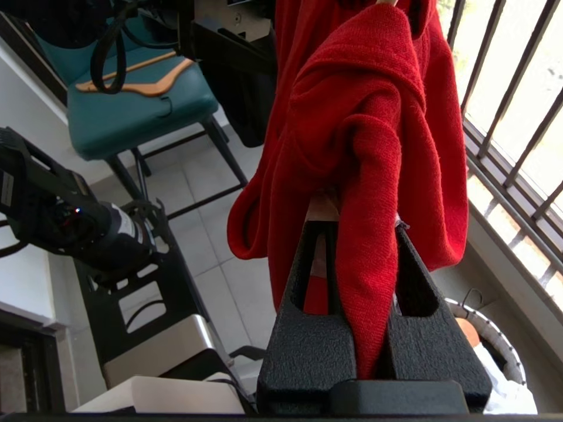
1. What's nearer the camera in this picture, the spot at (186, 366) or the spot at (400, 96)? Answer in a sentence.
The spot at (400, 96) is closer to the camera.
2. The spot at (154, 217) closer than the spot at (16, 391)?
Yep.
3. How far is the spot at (554, 402) from where the picture was taken? Report lengths in inches. Tell me briefly.
Roughly 40.2 inches.
